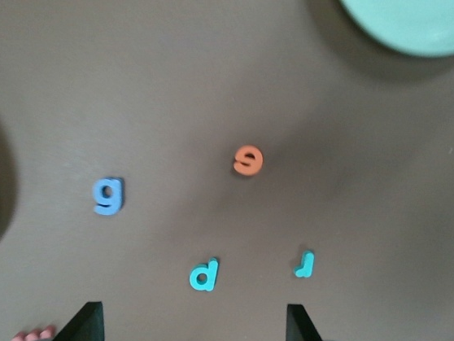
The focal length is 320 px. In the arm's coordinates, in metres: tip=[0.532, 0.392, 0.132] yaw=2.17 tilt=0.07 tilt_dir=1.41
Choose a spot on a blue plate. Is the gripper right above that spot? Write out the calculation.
Blue plate: pixel (416, 28)
Going straight down, the gripper lands at: (197, 235)
Offset right in the picture ~ 0.193 m
Offset up in the picture ~ 0.184 m
Picture right, in the arm's axes = (cos(yaw), sin(yaw)) = (cos(2.17), sin(2.17)) = (-0.564, 0.826)
Picture up, in the arm's axes = (-sin(yaw), cos(yaw)) = (-0.826, -0.564)
Move = offset right * picture right + offset up * picture up = 0.193 * (-0.564, 0.826) + 0.184 * (-0.826, -0.564) = (-0.261, 0.056) m
Goal = tip + move = (0.532, 0.392) + (-0.261, 0.056) = (0.271, 0.448) m
Length of the move = sqrt((-0.261)**2 + 0.056**2) = 0.267 m
Lined up (within 0.02 m)? 0.267 >= 0.02, so no
